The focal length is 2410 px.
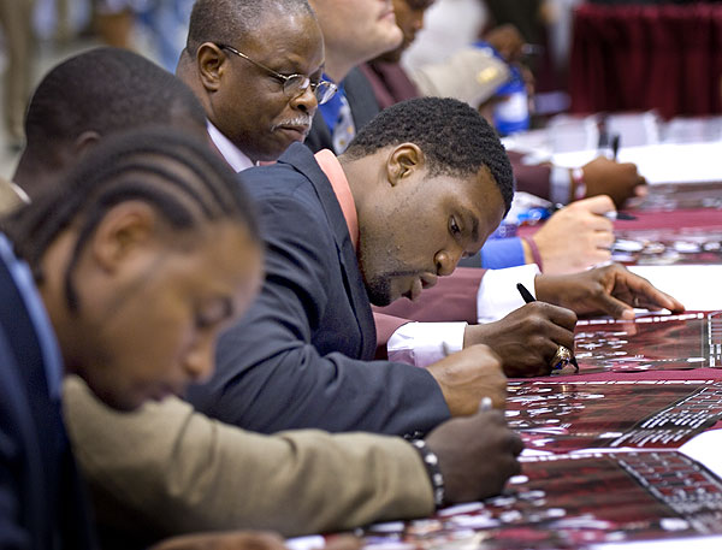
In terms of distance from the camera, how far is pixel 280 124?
4.58m

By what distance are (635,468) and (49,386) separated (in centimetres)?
91

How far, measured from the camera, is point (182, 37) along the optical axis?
1441 centimetres

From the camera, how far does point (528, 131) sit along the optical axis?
9.39 meters

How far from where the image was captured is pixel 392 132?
3.60 m

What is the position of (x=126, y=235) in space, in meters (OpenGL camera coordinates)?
(-0.19, 0.03, -1.97)

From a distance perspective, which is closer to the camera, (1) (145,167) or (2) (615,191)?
(1) (145,167)

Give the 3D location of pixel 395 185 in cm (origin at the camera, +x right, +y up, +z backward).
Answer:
(5, 13, -346)

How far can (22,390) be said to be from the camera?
2.03 m

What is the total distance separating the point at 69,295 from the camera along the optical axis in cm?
200

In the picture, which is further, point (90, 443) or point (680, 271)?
point (680, 271)

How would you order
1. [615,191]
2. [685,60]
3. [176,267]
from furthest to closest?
[685,60]
[615,191]
[176,267]

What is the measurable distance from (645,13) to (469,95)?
2366mm

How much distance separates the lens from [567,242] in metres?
5.05

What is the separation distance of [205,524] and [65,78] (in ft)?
3.05

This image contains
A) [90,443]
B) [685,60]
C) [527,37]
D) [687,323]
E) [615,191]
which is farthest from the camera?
[527,37]

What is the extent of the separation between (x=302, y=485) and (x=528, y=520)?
0.24m

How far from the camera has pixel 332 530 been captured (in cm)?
244

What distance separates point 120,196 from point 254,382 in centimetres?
76

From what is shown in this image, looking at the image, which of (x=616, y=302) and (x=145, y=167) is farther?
(x=616, y=302)

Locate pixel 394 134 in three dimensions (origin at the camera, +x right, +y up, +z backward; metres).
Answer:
(0.05, 0.21, -3.59)

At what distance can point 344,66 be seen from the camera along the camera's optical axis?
5.80m

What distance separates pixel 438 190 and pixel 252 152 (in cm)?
128
